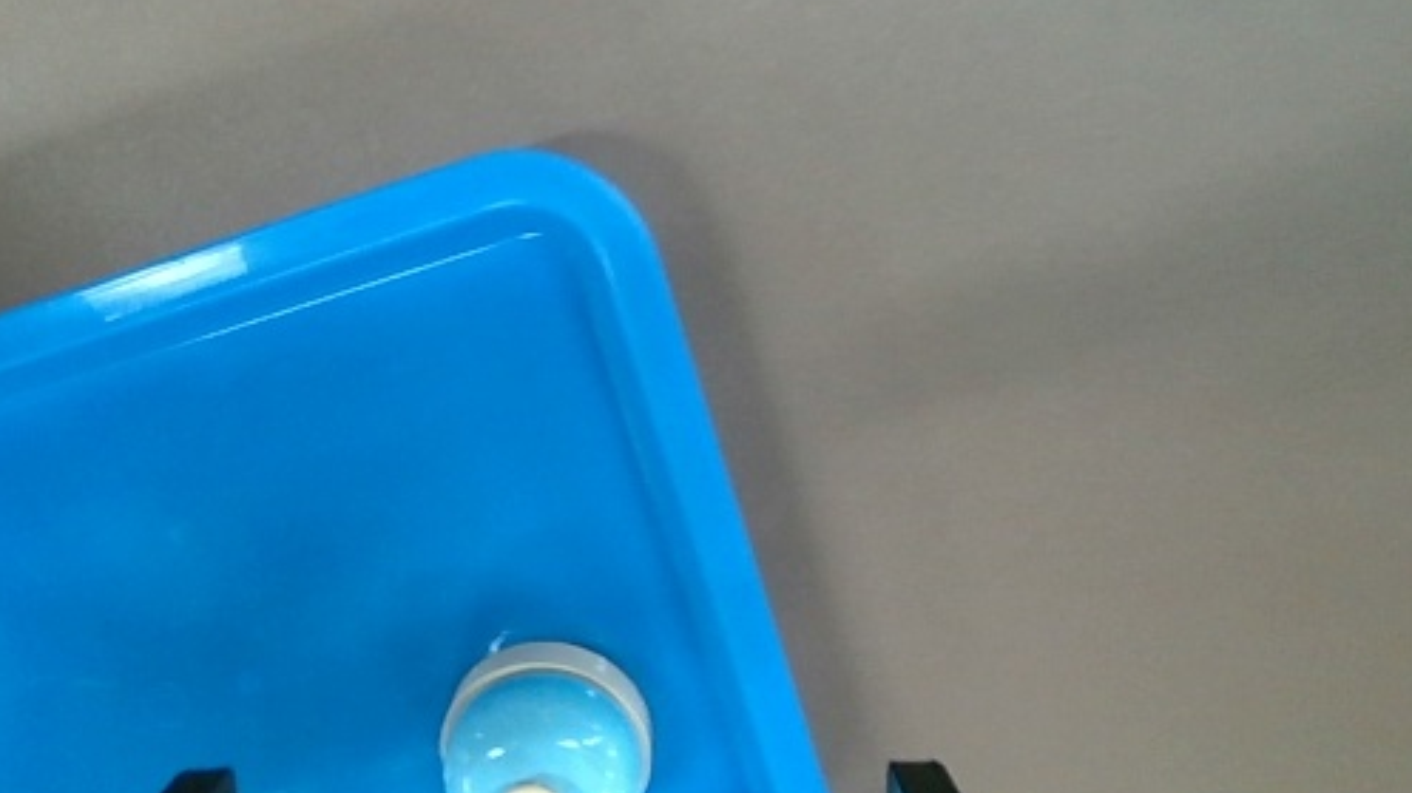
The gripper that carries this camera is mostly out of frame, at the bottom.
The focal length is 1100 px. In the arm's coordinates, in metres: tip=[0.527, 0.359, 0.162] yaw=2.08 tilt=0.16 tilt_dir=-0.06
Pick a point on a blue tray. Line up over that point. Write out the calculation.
Blue tray: at (214, 507)
Where the gripper would land: (638, 455)
Offset right in the picture ~ -0.128 m
Offset up in the picture ~ -0.018 m
Picture right, in the arm's axes = (cos(yaw), sin(yaw)) = (cos(2.08), sin(2.08)) = (-0.487, 0.873)
Picture up, in the arm's axes = (-sin(yaw), cos(yaw)) = (-0.873, -0.487)
Move = offset right * picture right + offset up * picture up = -0.128 * (-0.487, 0.873) + (-0.018) * (-0.873, -0.487) = (0.078, -0.103) m
Target = tip + move = (0.527, 0.359) + (0.078, -0.103) = (0.605, 0.256) m
Length of the move = sqrt(0.078**2 + (-0.103)**2) = 0.129 m
Lined up before moving (within 0.02 m)? 0.129 >= 0.02, so no
